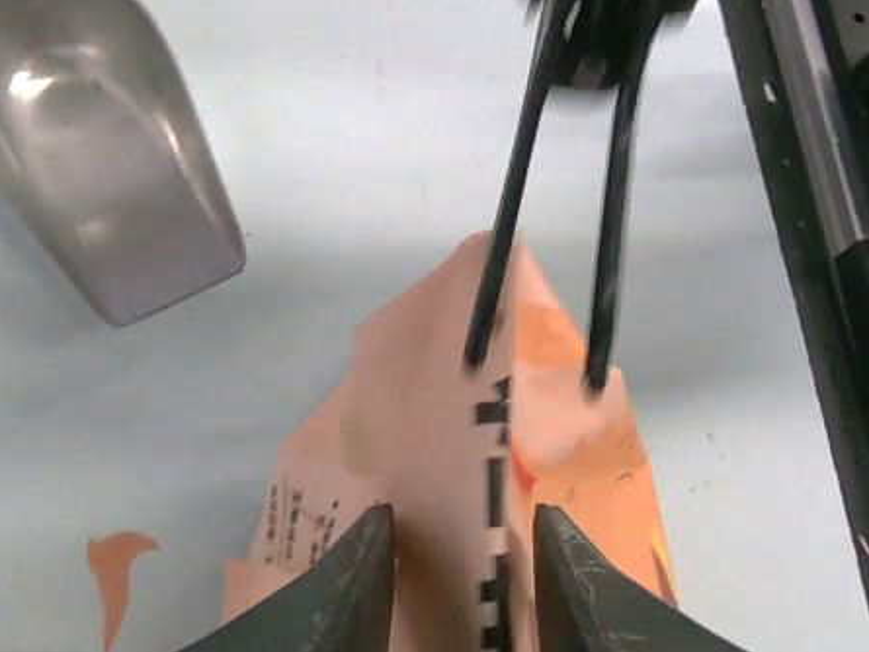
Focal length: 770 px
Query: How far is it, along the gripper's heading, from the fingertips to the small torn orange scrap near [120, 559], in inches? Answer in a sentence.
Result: Along the tool axis, the small torn orange scrap near [120, 559] sits beyond the tool tip by 2.1in.
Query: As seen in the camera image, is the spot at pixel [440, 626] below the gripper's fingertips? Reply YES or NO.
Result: YES.
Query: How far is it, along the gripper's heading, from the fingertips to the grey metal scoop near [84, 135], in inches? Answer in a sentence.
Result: Along the tool axis, the grey metal scoop near [84, 135] sits beyond the tool tip by 7.8in.
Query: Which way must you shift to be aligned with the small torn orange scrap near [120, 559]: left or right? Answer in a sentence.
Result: With respect to the fingers, the small torn orange scrap near [120, 559] is located on the left.
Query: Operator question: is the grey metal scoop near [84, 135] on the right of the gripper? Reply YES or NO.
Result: NO
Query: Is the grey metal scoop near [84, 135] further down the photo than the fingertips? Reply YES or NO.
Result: NO.
